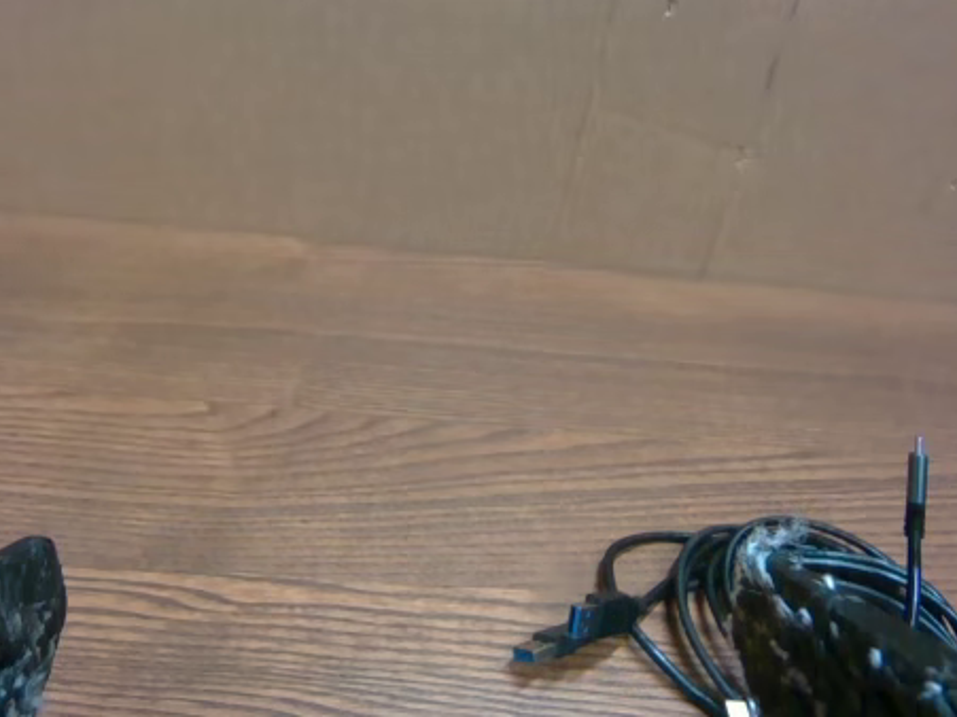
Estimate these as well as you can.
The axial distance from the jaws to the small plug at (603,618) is 127 mm.
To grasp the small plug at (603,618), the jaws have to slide right.
